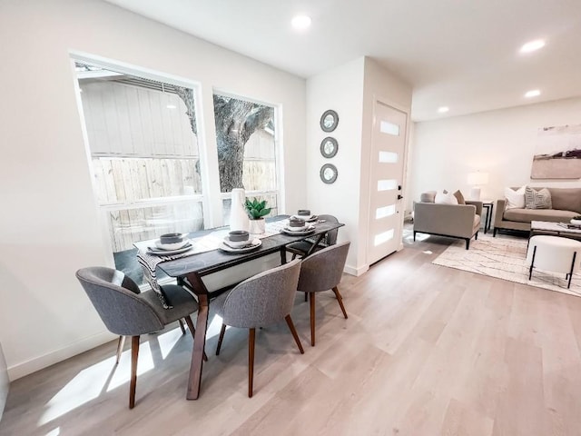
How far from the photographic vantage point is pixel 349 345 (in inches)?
74.8

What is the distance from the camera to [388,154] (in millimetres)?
3441

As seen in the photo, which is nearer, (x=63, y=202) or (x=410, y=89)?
(x=63, y=202)

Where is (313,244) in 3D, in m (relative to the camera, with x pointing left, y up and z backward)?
(-0.24, -0.28, -2.55)

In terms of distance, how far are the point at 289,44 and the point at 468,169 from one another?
5171 millimetres

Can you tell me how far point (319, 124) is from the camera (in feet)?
10.8

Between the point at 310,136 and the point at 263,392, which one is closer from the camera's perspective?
the point at 263,392

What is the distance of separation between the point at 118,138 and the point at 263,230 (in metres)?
1.47

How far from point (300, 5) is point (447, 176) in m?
5.48

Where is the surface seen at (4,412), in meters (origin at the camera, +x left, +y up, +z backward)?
(1.65, -1.13, -1.41)

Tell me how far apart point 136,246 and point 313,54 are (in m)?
2.58

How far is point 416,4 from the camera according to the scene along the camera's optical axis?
185 cm

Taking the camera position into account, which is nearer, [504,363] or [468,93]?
[504,363]

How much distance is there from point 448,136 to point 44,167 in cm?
695

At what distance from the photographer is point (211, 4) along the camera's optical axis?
6.05ft

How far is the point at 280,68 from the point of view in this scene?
9.86 feet

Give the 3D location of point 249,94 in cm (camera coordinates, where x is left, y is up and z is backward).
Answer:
(47, 141, -278)

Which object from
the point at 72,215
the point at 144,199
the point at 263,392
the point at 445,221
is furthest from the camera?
the point at 445,221

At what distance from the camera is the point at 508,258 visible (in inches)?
142

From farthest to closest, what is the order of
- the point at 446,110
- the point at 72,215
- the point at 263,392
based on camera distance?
the point at 446,110 → the point at 72,215 → the point at 263,392

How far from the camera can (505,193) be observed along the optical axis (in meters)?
4.99

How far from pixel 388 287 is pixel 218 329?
1.90m

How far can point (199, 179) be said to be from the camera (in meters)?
2.57
